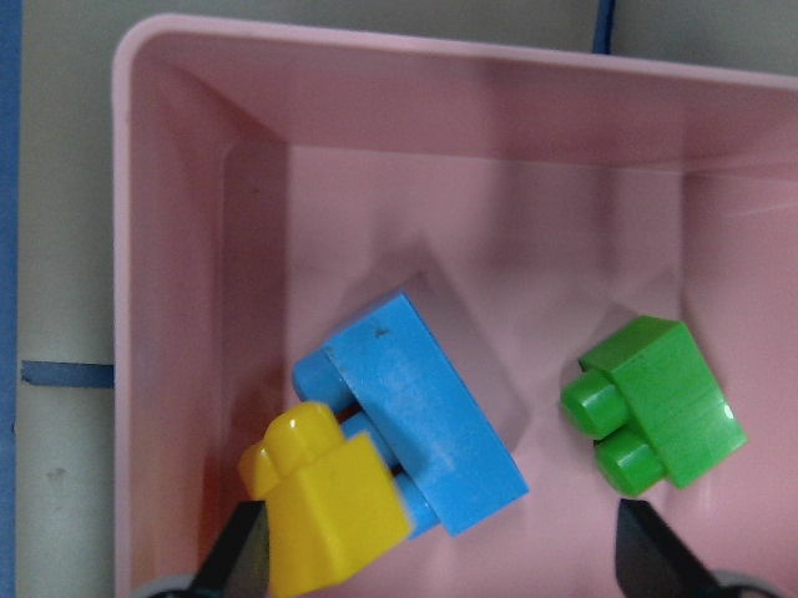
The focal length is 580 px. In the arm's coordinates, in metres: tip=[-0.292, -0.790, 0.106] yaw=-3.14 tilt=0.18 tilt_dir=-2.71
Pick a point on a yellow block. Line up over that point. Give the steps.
Yellow block: at (337, 510)
Spot straight below the gripper: (407, 440)
Gap right in the image: about -0.029 m
Gap up in the image: about -0.014 m
Image right, in the arm's axes = (cos(yaw), sin(yaw)) = (cos(-3.14), sin(-3.14)) = (-1.000, -0.002)
Image up, in the arm's axes = (-sin(yaw), cos(yaw)) = (0.002, -1.000)
Move = gap right * image right + gap up * image up = -0.029 * (-1.000, -0.002) + (-0.014) * (0.002, -1.000) = (0.029, 0.014) m
New position = tip + move = (-0.292, -0.790) + (0.029, 0.014) = (-0.263, -0.776) m
Length of the move = sqrt(0.029^2 + 0.014^2) = 0.032 m
Already lined up (within 0.02 m)? 0.032 >= 0.02, so no
